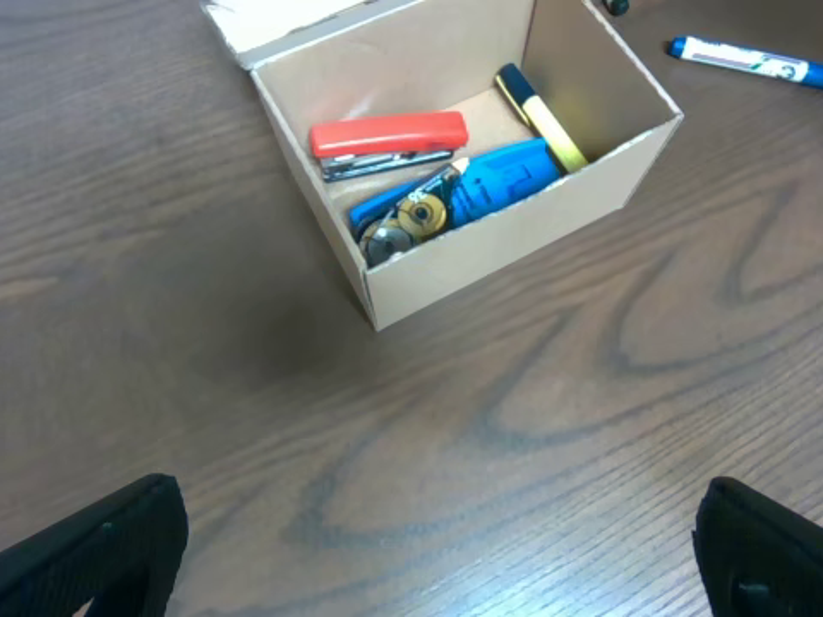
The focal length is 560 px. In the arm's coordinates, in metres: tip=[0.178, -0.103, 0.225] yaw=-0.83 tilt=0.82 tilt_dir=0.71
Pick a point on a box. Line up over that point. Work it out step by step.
Box: at (347, 59)
Going straight down, the gripper lands at: (420, 514)
Offset right in the picture ~ -0.046 m
Offset up in the picture ~ 0.246 m
Picture right, in the arm's axes = (cos(yaw), sin(yaw)) = (cos(-0.83), sin(-0.83)) = (0.675, -0.738)
Picture up, in the arm's axes = (-sin(yaw), cos(yaw)) = (0.738, 0.675)
Move = offset right * picture right + offset up * picture up = -0.046 * (0.675, -0.738) + 0.246 * (0.738, 0.675) = (0.150, 0.200) m
Target = tip + move = (0.178, -0.103) + (0.150, 0.200) = (0.328, 0.097) m
Distance to move = sqrt(0.150**2 + 0.200**2) = 0.250 m
Already lined up (within 0.02 m)? 0.250 >= 0.02, so no
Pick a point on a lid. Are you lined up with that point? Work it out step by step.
Lid: at (266, 26)
Going straight down, the gripper lands at: (420, 514)
Offset right in the picture ~ -0.119 m
Offset up in the picture ~ 0.337 m
Picture right, in the arm's axes = (cos(yaw), sin(yaw)) = (cos(-0.83), sin(-0.83)) = (0.675, -0.738)
Picture up, in the arm's axes = (-sin(yaw), cos(yaw)) = (0.738, 0.675)
Move = offset right * picture right + offset up * picture up = -0.119 * (0.675, -0.738) + 0.337 * (0.738, 0.675) = (0.168, 0.315) m
Target = tip + move = (0.178, -0.103) + (0.168, 0.315) = (0.346, 0.212) m
Distance to move = sqrt(0.168**2 + 0.315**2) = 0.357 m
Lined up (within 0.02 m)? 0.357 >= 0.02, so no
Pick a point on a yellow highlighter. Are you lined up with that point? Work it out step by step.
Yellow highlighter: at (532, 110)
Going straight down, the gripper lands at: (420, 514)
Offset right in the picture ~ 0.073 m
Offset up in the picture ~ 0.262 m
Picture right, in the arm's axes = (cos(yaw), sin(yaw)) = (cos(-0.83), sin(-0.83)) = (0.675, -0.738)
Picture up, in the arm's axes = (-sin(yaw), cos(yaw)) = (0.738, 0.675)
Move = offset right * picture right + offset up * picture up = 0.073 * (0.675, -0.738) + 0.262 * (0.738, 0.675) = (0.243, 0.123) m
Target = tip + move = (0.178, -0.103) + (0.243, 0.123) = (0.421, 0.020) m
Distance to move = sqrt(0.243**2 + 0.123**2) = 0.272 m
Lined up (within 0.02 m)? 0.272 >= 0.02, so no
